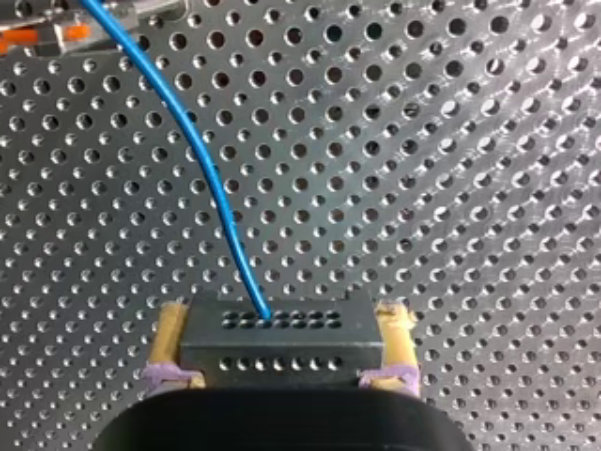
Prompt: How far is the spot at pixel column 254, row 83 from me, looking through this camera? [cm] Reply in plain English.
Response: It's about 30 centimetres away.

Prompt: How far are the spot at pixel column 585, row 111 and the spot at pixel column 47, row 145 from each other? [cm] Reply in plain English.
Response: Approximately 29 centimetres.

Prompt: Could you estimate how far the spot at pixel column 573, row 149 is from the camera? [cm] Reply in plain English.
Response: Maybe 31 centimetres.

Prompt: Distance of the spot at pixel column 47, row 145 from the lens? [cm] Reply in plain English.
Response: Roughly 32 centimetres from the viewpoint.

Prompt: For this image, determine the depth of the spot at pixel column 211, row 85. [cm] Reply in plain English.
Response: Looks like 30 centimetres.

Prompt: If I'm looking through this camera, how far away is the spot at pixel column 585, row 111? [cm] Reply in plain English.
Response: Roughly 30 centimetres.

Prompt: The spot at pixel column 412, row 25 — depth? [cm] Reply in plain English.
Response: Around 29 centimetres.

